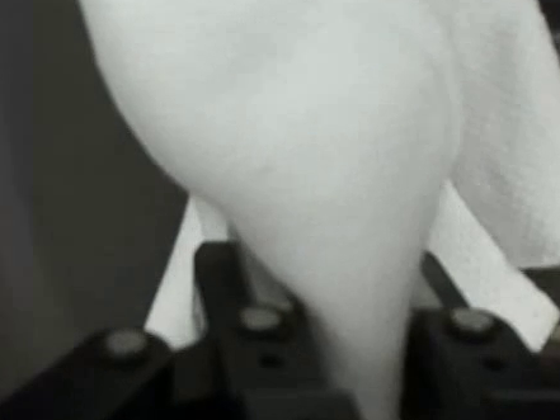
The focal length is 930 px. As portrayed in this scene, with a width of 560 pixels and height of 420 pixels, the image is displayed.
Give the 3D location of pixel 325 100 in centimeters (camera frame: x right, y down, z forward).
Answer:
(0.6, -1.5, 13.2)

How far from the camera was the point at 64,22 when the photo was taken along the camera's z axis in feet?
0.638

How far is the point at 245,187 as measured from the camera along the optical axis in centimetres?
13.7

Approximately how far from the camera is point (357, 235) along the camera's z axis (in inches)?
5.41

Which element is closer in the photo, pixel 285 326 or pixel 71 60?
pixel 285 326

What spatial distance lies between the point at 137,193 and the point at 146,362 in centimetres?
9.6

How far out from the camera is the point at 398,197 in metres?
0.138

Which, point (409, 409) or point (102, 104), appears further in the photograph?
point (102, 104)

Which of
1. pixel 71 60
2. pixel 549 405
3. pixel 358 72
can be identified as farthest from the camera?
pixel 71 60

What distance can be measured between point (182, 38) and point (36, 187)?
0.304 feet

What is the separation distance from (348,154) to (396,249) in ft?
0.054

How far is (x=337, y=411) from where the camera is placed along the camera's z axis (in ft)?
0.342

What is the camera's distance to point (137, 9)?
0.129 meters

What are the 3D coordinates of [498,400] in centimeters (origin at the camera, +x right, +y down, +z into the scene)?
(2.4, 2.1, 11.1)

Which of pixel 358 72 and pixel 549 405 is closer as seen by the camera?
pixel 549 405

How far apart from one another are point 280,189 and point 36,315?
0.348 ft

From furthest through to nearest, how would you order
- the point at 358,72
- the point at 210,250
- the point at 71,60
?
the point at 71,60, the point at 210,250, the point at 358,72

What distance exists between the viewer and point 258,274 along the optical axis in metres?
0.151

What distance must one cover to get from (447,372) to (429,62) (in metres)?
0.043

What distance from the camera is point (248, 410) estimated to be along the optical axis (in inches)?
4.14

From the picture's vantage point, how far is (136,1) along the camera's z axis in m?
0.129

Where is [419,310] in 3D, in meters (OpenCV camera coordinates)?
(0.020, 0.015, 0.143)

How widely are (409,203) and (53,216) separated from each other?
0.102 meters
